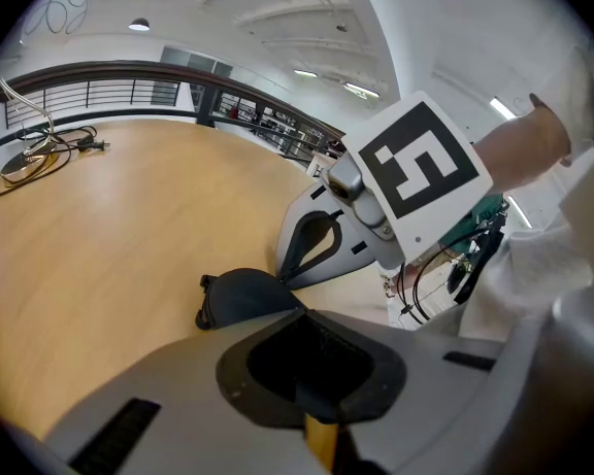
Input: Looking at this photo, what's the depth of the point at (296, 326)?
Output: 9.3 cm
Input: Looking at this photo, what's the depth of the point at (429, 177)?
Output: 6.6 cm
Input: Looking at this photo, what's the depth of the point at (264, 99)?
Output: 79.7 cm
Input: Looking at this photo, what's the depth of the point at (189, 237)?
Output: 17.4 cm
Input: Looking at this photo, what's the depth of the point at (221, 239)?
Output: 19.6 cm
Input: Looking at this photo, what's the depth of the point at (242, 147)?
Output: 49.7 cm
